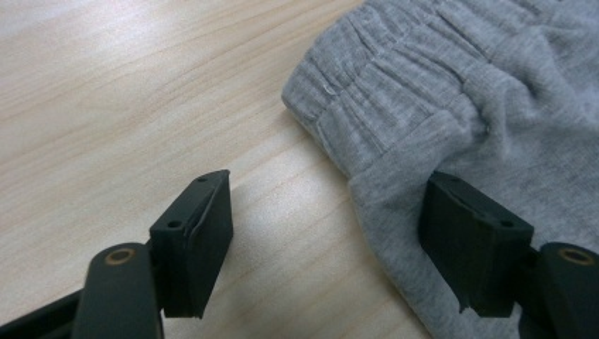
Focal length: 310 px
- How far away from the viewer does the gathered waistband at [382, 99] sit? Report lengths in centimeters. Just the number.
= 9.4
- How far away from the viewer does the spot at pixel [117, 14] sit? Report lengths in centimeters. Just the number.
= 13.9
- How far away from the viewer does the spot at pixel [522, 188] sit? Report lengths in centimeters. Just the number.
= 10.0
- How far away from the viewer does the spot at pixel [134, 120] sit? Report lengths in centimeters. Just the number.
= 12.3
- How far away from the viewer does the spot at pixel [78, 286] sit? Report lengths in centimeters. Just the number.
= 10.2
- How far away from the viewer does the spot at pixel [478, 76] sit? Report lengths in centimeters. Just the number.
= 9.4
